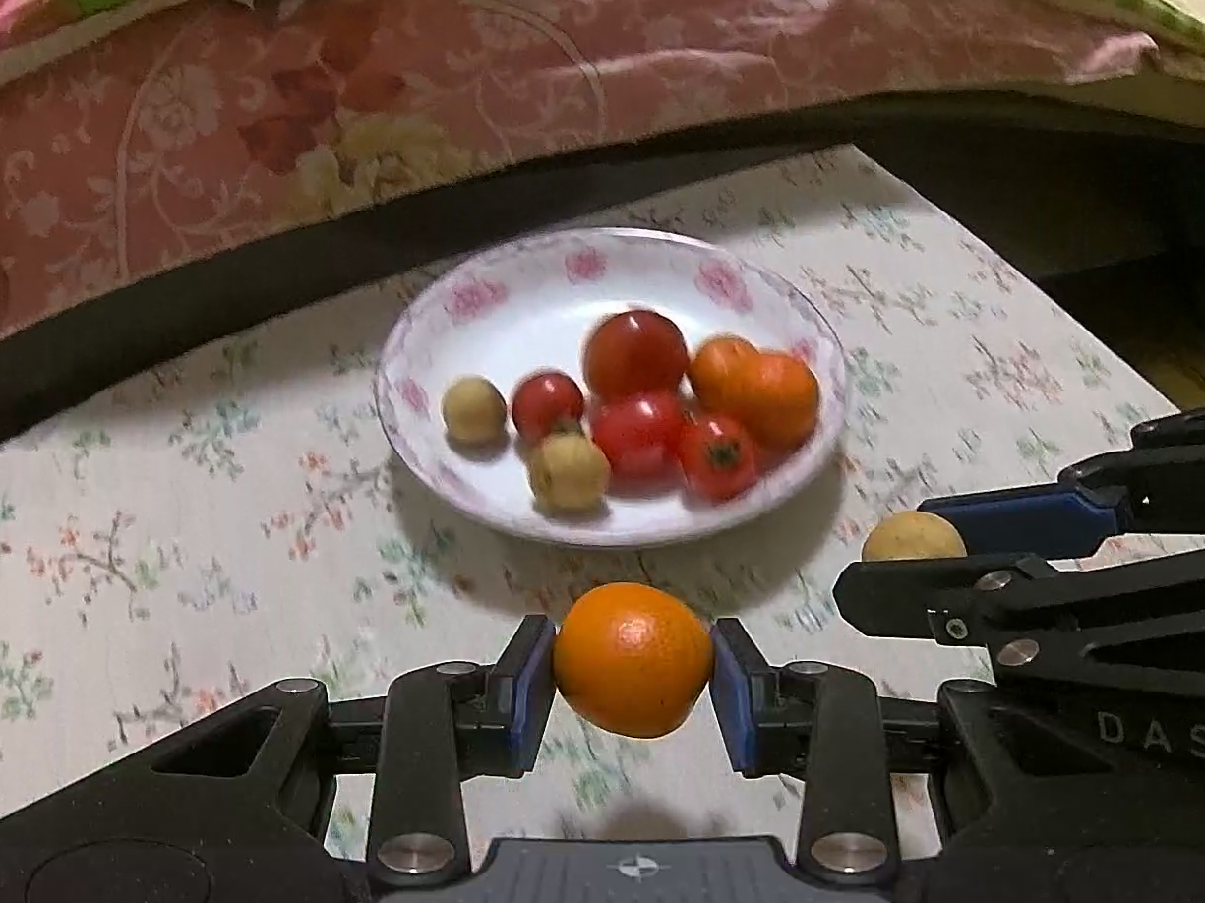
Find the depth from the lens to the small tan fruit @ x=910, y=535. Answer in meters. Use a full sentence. The small tan fruit @ x=910, y=535 sits 0.169 meters from the camera.
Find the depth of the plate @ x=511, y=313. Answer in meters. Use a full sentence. The plate @ x=511, y=313 sits 0.330 meters from the camera.
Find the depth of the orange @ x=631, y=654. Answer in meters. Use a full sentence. The orange @ x=631, y=654 sits 0.136 meters from the camera.
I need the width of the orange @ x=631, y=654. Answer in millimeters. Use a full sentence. The span of the orange @ x=631, y=654 from edge to edge is 30 millimeters.
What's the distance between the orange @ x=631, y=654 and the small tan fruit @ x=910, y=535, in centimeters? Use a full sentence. The orange @ x=631, y=654 and the small tan fruit @ x=910, y=535 sit about 7.7 centimeters from each other.
